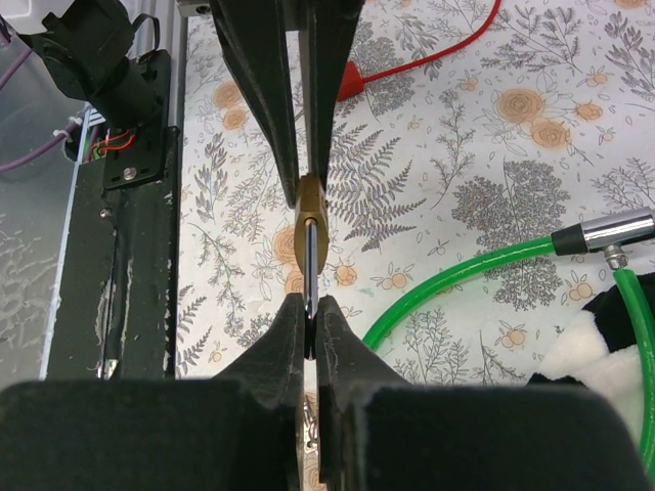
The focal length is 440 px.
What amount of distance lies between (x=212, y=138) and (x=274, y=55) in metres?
0.348

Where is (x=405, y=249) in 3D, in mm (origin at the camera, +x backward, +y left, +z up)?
(-367, -64, -3)

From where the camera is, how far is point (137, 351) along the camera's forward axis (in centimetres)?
38.0

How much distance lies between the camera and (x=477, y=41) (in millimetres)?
447

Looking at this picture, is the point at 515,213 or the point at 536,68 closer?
the point at 515,213

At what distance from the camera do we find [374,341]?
1.084 ft

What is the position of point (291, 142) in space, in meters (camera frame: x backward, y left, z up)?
(-0.165, 0.014, 0.038)

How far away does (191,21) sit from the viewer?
575 millimetres

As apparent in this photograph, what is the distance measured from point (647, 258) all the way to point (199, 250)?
0.363 meters

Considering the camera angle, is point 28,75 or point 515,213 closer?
point 515,213

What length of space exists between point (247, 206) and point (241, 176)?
0.121 feet

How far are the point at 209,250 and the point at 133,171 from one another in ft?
0.449

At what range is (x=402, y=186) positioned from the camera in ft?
1.291

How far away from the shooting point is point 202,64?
53.3 centimetres

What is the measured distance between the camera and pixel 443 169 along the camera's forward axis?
15.42 inches

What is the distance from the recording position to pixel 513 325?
1.056 ft
